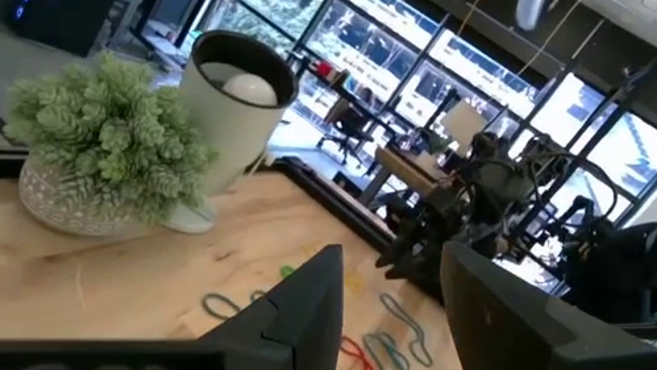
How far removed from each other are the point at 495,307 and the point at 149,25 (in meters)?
4.763

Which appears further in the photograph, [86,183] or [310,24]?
[310,24]

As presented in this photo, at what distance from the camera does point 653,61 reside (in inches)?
131.92

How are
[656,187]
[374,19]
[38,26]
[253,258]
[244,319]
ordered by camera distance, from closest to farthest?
[244,319] < [253,258] < [38,26] < [656,187] < [374,19]

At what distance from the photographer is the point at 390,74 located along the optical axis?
166.11 inches

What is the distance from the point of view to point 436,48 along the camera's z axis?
4.032 meters

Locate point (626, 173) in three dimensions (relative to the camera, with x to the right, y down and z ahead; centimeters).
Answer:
(254.9, -10.2, 345.8)

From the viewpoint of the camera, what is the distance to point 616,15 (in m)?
3.260

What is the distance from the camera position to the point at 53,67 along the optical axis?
9.166 feet

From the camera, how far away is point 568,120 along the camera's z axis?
3.605m

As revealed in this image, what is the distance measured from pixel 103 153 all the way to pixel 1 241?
0.316 ft

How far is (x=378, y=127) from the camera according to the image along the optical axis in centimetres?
416.1

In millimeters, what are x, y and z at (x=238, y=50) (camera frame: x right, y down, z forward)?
(-96, -145, 470)

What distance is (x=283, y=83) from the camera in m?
0.469

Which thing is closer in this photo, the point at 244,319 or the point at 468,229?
the point at 244,319

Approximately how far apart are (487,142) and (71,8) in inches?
126.17

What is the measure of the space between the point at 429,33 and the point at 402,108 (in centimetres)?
75.7

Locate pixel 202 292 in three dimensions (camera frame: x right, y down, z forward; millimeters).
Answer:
(-115, 99, 397)

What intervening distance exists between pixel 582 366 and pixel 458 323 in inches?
1.63

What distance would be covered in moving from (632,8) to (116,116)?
374.3cm

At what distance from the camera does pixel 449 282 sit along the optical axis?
96mm

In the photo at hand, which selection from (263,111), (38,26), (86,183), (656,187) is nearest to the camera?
(86,183)
